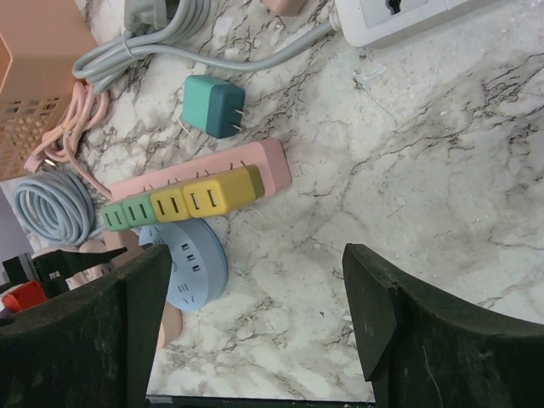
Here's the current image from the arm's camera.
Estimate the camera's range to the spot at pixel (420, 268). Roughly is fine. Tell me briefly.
Maybe 26 centimeters.
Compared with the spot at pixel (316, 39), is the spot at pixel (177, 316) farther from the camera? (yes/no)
yes
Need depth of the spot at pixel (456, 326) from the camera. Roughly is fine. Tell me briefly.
Roughly 7 centimeters.
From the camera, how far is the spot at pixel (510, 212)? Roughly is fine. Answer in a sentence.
I'd say 22 centimeters.
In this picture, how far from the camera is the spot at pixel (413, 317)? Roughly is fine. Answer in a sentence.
It's 8 centimeters away.
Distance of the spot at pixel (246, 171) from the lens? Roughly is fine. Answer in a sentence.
I'd say 27 centimeters.
